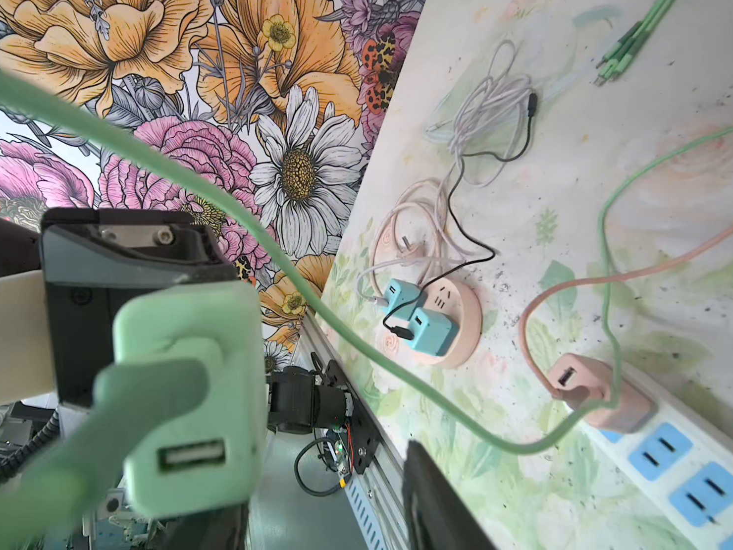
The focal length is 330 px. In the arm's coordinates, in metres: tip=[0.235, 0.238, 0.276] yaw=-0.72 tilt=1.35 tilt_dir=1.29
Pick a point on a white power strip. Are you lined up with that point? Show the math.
White power strip: at (680, 443)
Spot straight below the gripper: (696, 487)
Gap right in the image ≈ 0.002 m
Gap up in the image ≈ 0.020 m
Image right, in the arm's axes = (cos(yaw), sin(yaw)) = (cos(-0.72), sin(-0.72)) = (0.752, -0.659)
Image up, in the arm's axes = (-sin(yaw), cos(yaw)) = (0.659, 0.752)
Move = gap right * image right + gap up * image up = 0.002 * (0.752, -0.659) + 0.020 * (0.659, 0.752) = (0.015, 0.014) m
Target = tip + move = (0.235, 0.238) + (0.015, 0.014) = (0.250, 0.252) m
Length of the move = sqrt(0.015^2 + 0.014^2) = 0.021 m
Lined up (within 0.02 m)? 0.021 >= 0.02, so no
